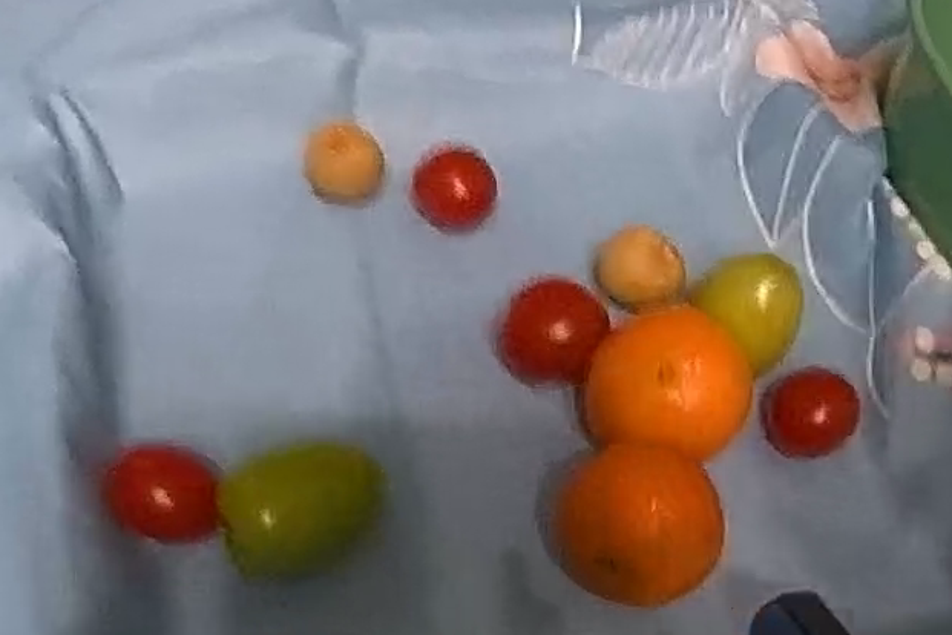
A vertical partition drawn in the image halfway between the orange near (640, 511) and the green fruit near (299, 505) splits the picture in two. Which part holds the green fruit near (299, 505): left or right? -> left
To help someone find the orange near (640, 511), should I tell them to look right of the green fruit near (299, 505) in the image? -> yes
